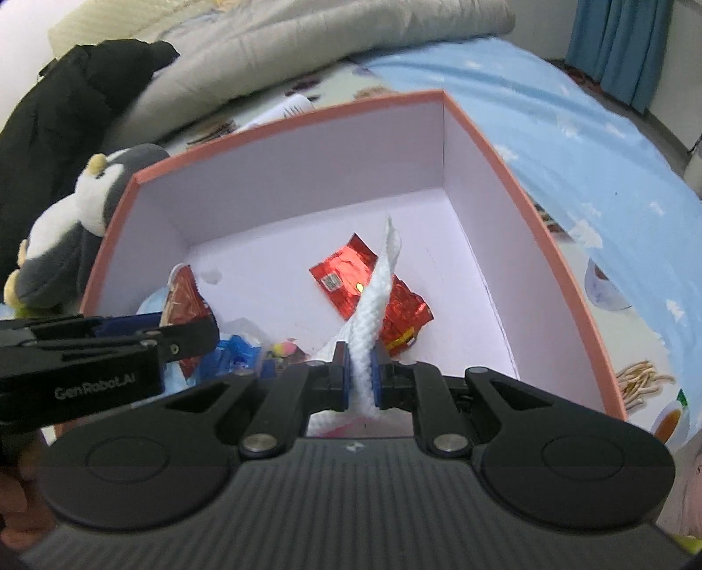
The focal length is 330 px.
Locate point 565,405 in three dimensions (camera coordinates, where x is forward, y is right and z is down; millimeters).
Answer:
(60, 49, 31)

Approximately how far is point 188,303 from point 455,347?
194 millimetres

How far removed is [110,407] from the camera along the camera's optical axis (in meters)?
0.08

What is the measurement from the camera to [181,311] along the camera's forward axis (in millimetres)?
171

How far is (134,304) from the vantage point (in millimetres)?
237

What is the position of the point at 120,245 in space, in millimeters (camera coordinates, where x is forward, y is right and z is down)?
(228, -205, -23)

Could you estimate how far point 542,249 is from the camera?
6.11 inches

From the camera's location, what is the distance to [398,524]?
0.04 meters

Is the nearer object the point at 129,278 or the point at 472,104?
the point at 129,278

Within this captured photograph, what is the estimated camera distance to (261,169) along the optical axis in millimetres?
282

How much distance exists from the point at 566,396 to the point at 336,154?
0.864 feet

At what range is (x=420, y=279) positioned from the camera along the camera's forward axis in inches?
11.03

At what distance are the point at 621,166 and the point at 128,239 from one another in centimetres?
58.6

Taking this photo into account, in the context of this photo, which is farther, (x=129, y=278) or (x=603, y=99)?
(x=603, y=99)

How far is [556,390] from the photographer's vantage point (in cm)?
15.7

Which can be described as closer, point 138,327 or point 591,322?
point 591,322

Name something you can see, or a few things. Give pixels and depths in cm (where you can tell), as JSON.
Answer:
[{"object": "black jacket", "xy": [66, 101]}, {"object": "white waffle-textured cloth", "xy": [373, 307], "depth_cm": 14.5}, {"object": "pink-rimmed box", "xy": [514, 187], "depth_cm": 17.2}]

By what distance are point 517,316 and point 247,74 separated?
52.9cm
